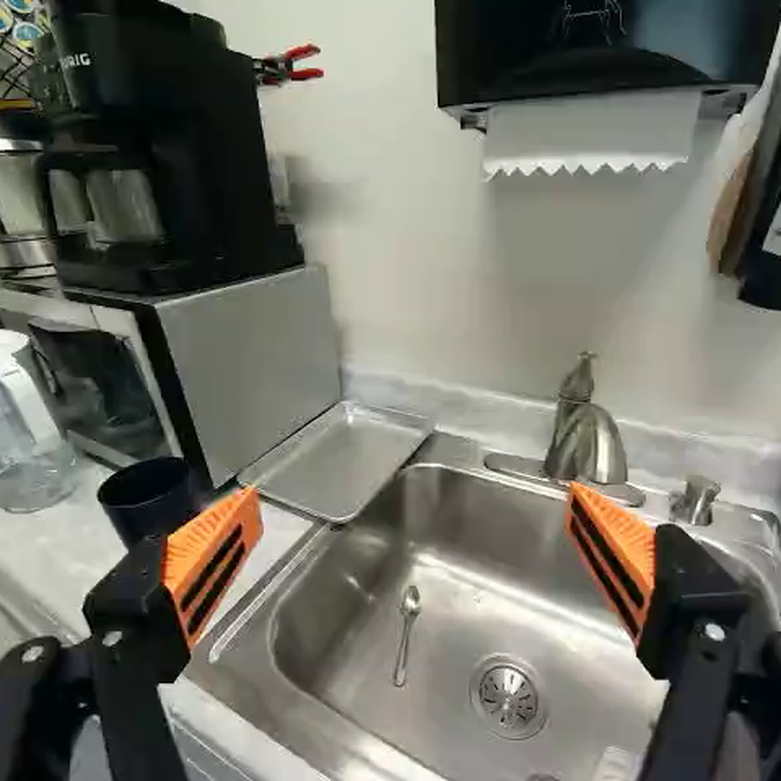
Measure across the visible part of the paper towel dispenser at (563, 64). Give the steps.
Actual size ≈ 27.8 cm
Endpoints: (438, 64), (767, 64)
Size in pixels = 767 − 438 = 329 px
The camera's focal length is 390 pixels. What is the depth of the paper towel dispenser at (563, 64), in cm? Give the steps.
Depth = focal length × actual size / size in pixels = 390 × 27.8 / 329 = 33.0 cm
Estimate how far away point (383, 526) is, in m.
0.640
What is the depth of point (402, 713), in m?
0.530
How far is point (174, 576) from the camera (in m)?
0.120
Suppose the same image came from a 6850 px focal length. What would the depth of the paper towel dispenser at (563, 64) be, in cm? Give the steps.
Depth = focal length × actual size / size in pixels = 6850 × 27.8 / 329 = 578.8 cm
